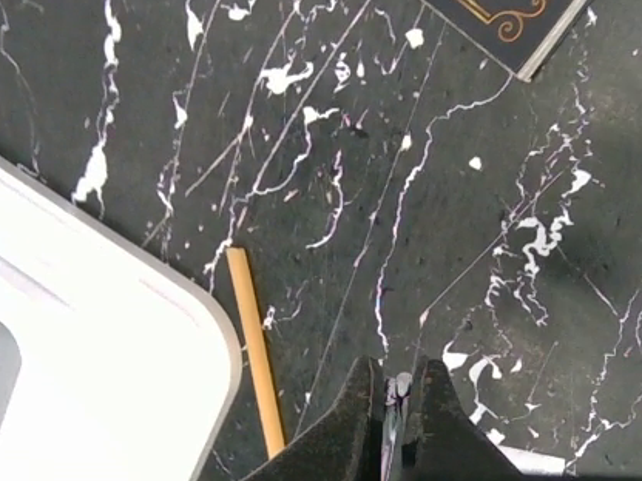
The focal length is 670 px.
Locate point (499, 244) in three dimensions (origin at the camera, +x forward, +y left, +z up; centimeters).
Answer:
(23.4, -6.4, -0.1)

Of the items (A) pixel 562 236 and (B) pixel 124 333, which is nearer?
(A) pixel 562 236

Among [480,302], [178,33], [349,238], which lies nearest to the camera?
[480,302]

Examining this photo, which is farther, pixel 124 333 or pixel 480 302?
pixel 124 333

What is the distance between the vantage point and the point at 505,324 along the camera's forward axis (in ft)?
0.777

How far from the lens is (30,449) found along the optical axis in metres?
0.335

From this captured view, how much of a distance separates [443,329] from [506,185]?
0.059 meters

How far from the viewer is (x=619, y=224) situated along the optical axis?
214mm

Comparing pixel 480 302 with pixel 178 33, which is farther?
pixel 178 33

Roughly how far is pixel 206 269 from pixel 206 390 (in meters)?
0.051

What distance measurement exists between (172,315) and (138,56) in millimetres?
105

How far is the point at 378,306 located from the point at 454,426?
16.2 centimetres

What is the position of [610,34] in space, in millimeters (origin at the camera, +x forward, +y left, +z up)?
(209, -93, 67)

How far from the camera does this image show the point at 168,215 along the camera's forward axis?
296mm

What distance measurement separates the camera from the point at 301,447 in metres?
0.092

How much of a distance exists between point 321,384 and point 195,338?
0.056 meters

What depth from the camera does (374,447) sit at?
9.2 centimetres

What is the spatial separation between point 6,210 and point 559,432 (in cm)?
25.1

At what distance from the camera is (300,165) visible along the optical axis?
0.871 feet

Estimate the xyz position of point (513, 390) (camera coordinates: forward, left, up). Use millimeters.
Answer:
(239, -72, -56)

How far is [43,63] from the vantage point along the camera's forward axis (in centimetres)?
31.3

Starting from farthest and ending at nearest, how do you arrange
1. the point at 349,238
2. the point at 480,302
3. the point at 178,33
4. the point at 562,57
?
the point at 178,33 → the point at 349,238 → the point at 480,302 → the point at 562,57

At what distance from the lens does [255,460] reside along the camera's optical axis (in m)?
0.295
